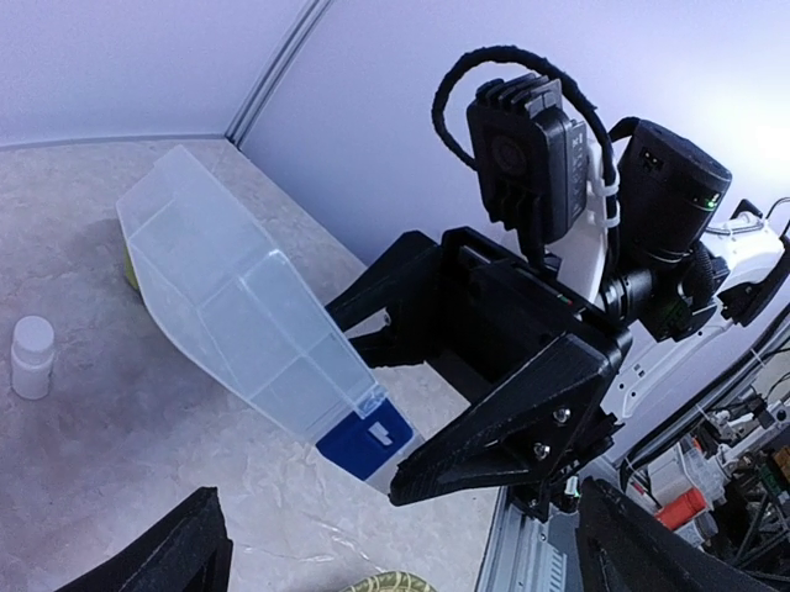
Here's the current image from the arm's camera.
Which of the small white bottle at [31, 355] or the blue latch does not have the other one to its right, from the camera's view?
the blue latch

To correct an aim that landed on the blue latch when the small white bottle at [31, 355] was the target, which way in the image should it move, right or left?
left

Someone says the small white bottle at [31, 355] is nearer to the camera than the blue latch. Are they right?
no

